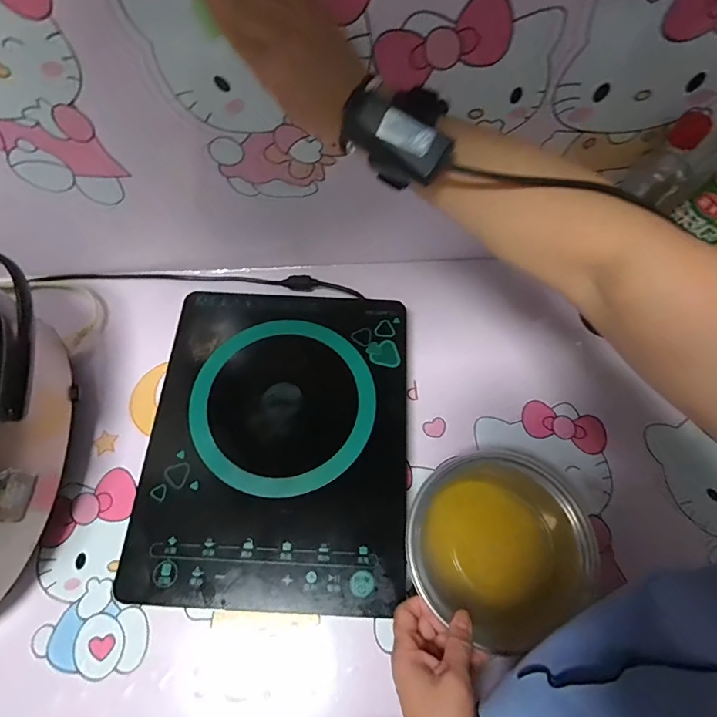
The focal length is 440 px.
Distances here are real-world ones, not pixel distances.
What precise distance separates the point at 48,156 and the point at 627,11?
573 millimetres

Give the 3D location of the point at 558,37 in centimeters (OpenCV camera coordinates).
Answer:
(16.6, -26.6, 36.5)

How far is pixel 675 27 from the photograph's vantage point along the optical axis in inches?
14.07

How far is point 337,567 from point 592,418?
34.6 cm

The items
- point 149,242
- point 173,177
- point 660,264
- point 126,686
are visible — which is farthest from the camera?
point 149,242

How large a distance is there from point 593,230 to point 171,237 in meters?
0.499

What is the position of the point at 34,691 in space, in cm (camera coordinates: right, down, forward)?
(-30.3, 31.1, 41.2)

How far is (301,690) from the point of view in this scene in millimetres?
427

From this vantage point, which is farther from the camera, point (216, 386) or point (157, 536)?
point (216, 386)

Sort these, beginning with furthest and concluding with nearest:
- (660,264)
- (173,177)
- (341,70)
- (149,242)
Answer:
(149,242), (173,177), (341,70), (660,264)

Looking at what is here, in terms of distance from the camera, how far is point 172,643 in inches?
17.24

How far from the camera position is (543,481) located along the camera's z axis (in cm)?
42.6

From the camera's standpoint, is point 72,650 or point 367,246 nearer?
point 72,650

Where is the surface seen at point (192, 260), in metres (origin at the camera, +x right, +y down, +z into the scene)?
(-0.227, -0.134, 0.603)

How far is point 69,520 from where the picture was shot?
482mm

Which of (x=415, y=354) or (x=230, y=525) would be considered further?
(x=415, y=354)

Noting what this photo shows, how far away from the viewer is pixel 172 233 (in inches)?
22.41

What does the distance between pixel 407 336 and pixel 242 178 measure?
10.43 inches

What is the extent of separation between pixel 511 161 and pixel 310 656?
1.562 ft

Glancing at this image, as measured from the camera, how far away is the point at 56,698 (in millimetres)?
411

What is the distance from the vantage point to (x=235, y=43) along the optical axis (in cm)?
31.9

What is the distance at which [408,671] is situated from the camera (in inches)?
13.45

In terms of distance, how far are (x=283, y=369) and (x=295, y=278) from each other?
0.145 m
